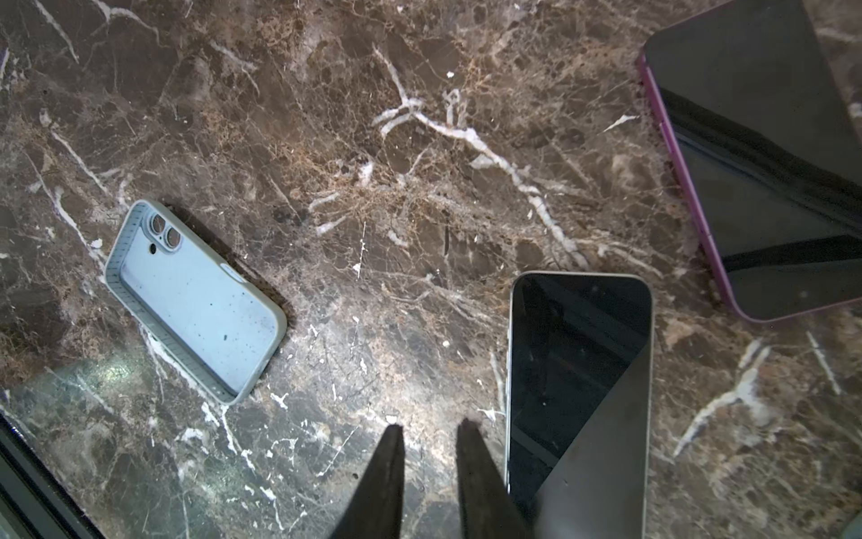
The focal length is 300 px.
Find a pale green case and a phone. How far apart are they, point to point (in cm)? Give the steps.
Pale green case: pixel (219, 326), depth ~ 21.6 cm
Phone: pixel (582, 317), depth ~ 16.1 cm
Offset across the image ~ 23.3 cm
Depth offset = 21.6 - 16.1 = 5.5 cm
Total distance = sqrt(offset across the image**2 + depth offset**2) = sqrt(23.3**2 + 5.5**2) = 23.9 cm
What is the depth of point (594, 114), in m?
0.169
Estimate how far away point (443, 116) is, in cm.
18.6
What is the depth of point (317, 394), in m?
0.202
